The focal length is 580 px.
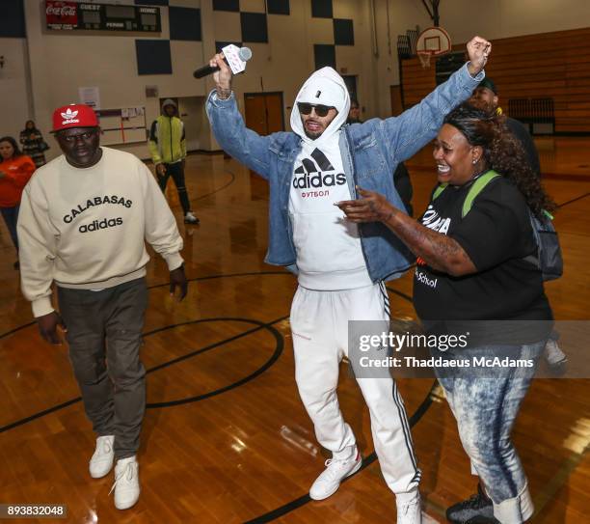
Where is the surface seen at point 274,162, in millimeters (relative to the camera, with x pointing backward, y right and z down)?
(-2379, -85, -406)

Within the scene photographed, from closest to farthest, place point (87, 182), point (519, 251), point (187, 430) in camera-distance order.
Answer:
point (519, 251) < point (87, 182) < point (187, 430)

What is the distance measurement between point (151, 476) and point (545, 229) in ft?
7.01

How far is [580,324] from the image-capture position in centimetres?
419

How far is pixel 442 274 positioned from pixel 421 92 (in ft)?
62.0

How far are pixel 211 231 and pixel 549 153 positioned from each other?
29.0 ft

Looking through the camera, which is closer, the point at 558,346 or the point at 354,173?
the point at 354,173

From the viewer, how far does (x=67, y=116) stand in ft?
8.27

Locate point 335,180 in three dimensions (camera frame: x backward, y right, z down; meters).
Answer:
(-2.21, 0.15, -0.31)

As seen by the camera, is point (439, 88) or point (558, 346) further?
point (558, 346)

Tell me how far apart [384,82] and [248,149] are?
2126cm

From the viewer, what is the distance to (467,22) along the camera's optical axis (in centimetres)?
1902

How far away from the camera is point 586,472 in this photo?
2584mm

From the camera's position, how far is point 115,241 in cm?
266

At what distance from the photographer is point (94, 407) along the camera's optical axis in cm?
294

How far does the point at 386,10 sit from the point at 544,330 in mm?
21953

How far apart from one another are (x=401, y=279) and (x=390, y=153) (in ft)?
11.1

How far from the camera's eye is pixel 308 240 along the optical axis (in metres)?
2.28

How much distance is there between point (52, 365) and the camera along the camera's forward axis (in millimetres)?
4270

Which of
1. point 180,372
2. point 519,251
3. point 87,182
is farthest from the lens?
point 180,372

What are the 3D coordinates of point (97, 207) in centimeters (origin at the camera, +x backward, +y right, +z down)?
(-261, -88, -24)

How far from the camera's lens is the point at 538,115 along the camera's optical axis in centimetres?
1723

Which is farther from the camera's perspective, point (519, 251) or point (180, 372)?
point (180, 372)
